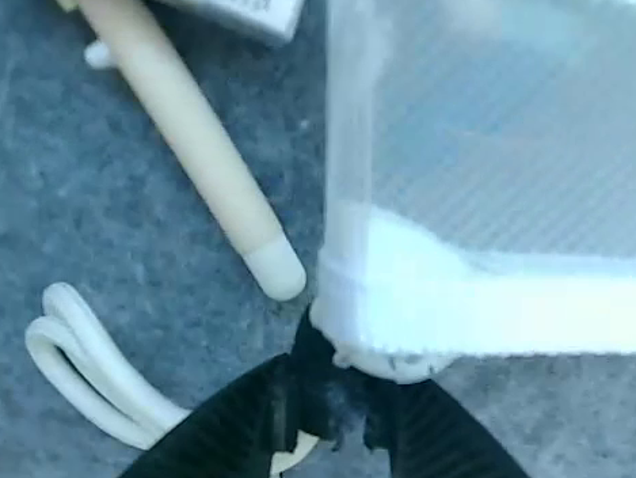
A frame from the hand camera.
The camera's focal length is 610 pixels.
The camera is separated from the cream pen near (189, 132) by 135 mm.
The camera is separated from the point at (223, 370) by 160 mm.
The camera is separated from the point at (113, 56) by 132 mm.
